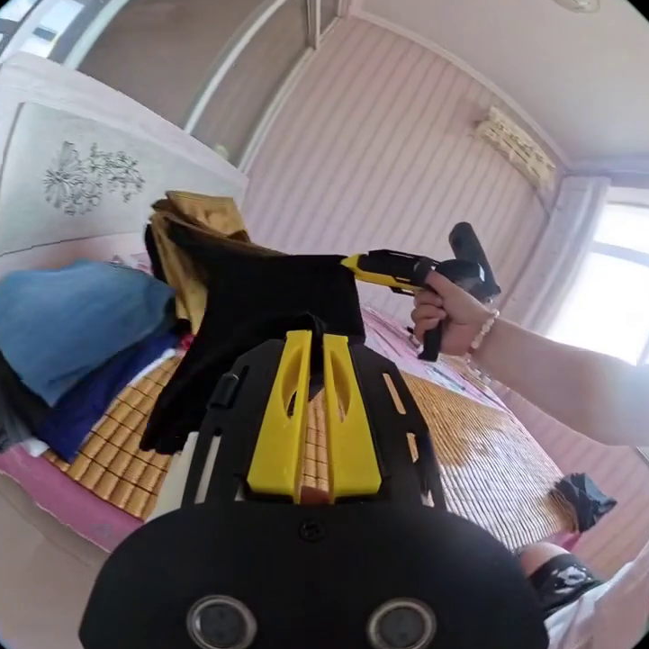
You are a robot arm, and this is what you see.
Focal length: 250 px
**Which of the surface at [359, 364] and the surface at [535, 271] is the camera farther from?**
the surface at [535, 271]

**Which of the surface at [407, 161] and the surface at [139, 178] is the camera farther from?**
the surface at [407, 161]

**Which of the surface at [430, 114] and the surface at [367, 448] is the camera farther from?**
the surface at [430, 114]

